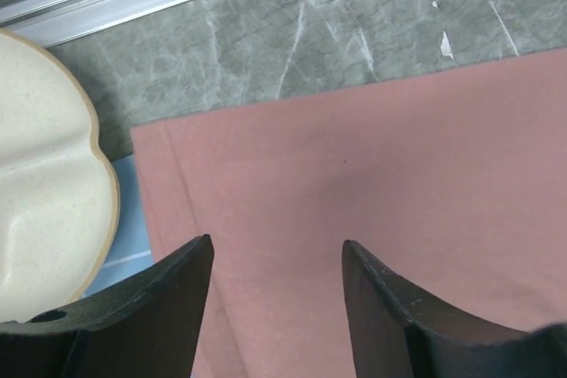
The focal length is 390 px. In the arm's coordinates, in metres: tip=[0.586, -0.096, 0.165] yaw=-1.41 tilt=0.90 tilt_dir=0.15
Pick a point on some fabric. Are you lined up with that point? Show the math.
Fabric: at (467, 173)
Where the gripper would land if lowered straight down: (282, 229)
Offset right in the picture ~ 0.138 m
Offset up in the picture ~ 0.043 m
Picture right, in the arm's axes = (cos(yaw), sin(yaw)) = (cos(-1.41), sin(-1.41)) = (0.160, -0.987)
Picture up, in the arm's axes = (-sin(yaw), cos(yaw)) = (0.987, 0.160)
Move = offset right * picture right + offset up * picture up = 0.138 * (0.160, -0.987) + 0.043 * (0.987, 0.160) = (0.065, -0.129) m
New position = tip + move = (0.586, -0.096) + (0.065, -0.129) = (0.651, -0.225) m
Distance to move = sqrt(0.065**2 + (-0.129)**2) = 0.144 m
Lined up (within 0.02 m)? 0.144 >= 0.02, so no
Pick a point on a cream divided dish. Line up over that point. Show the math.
Cream divided dish: at (44, 178)
Where the gripper would land if lowered straight down: (282, 229)
Offset right in the picture ~ -0.161 m
Offset up in the picture ~ 0.033 m
Picture right, in the arm's axes = (cos(yaw), sin(yaw)) = (cos(-1.41), sin(-1.41)) = (0.160, -0.987)
Picture up, in the arm's axes = (-sin(yaw), cos(yaw)) = (0.987, 0.160)
Move = offset right * picture right + offset up * picture up = -0.161 * (0.160, -0.987) + 0.033 * (0.987, 0.160) = (0.007, 0.164) m
New position = tip + move = (0.586, -0.096) + (0.007, 0.164) = (0.593, 0.068) m
Distance to move = sqrt(0.007**2 + 0.164**2) = 0.164 m
Lined up before moving (within 0.02 m)? 0.164 >= 0.02, so no
